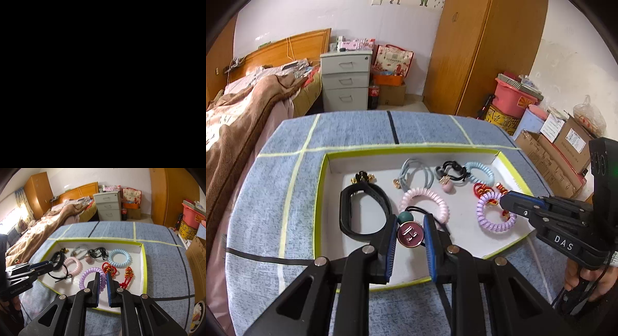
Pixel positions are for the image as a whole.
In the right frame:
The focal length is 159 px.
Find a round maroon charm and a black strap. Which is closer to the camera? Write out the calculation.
Round maroon charm: pixel (409, 233), depth ≈ 11.3 cm
Black strap: pixel (363, 206), depth ≈ 16.9 cm
Depths: 11.3 < 16.9
Closer to the camera: round maroon charm
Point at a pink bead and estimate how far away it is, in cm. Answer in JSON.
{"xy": [447, 187], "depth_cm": 19.6}
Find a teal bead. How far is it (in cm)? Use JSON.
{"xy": [404, 218], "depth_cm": 12.2}
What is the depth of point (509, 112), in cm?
84.7
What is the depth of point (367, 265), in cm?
7.0
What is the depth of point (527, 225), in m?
0.187
